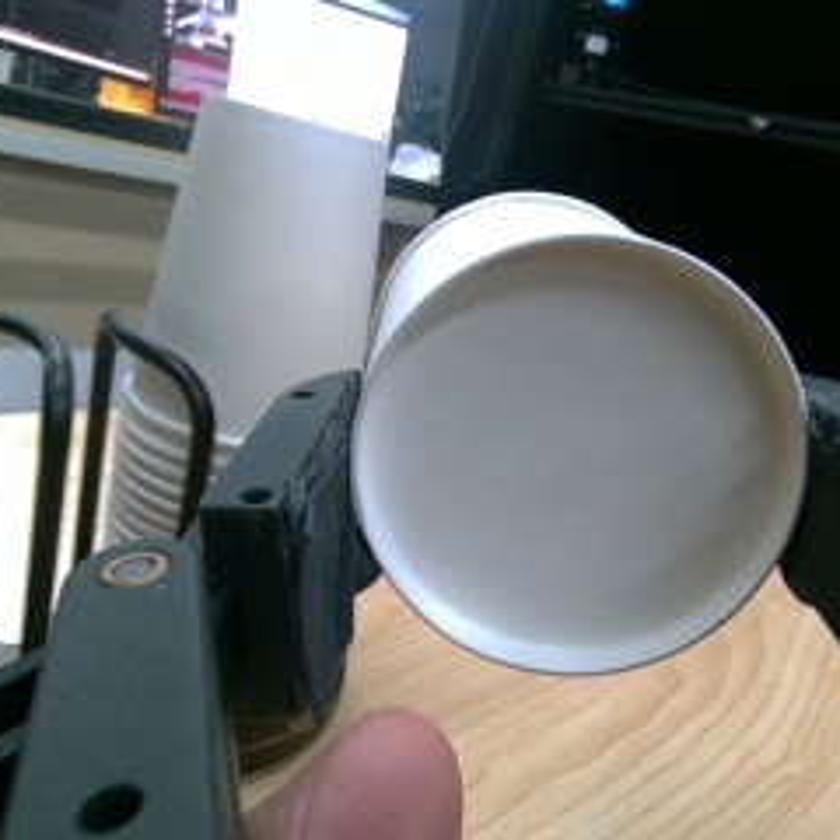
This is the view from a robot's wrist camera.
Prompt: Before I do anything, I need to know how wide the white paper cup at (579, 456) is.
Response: 0.056 meters.

